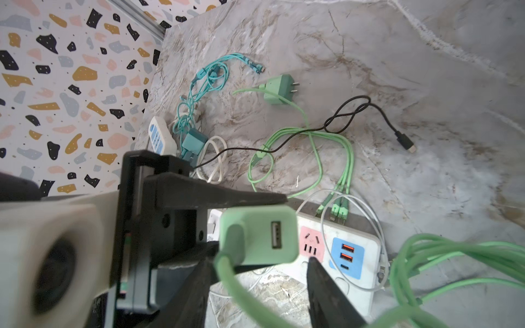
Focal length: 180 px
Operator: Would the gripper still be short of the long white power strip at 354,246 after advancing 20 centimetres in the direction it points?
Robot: no
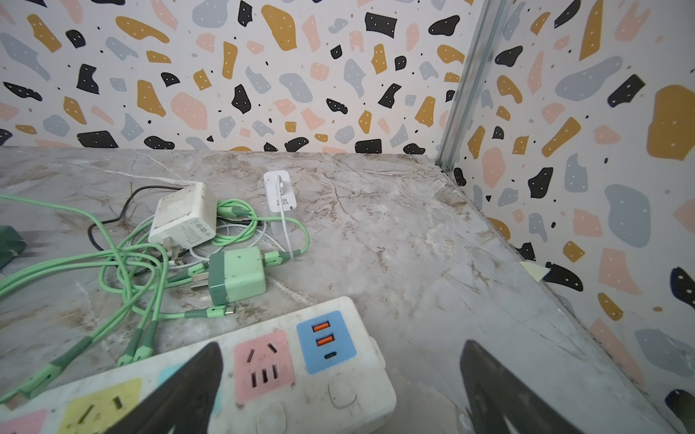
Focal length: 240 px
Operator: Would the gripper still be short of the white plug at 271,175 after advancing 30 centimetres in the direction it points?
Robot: no
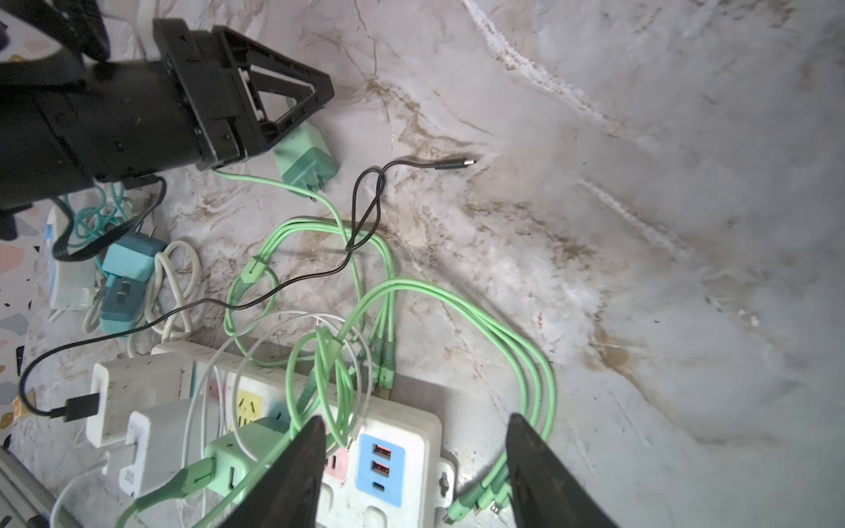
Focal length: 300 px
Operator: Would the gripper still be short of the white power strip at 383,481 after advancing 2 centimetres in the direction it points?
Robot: yes
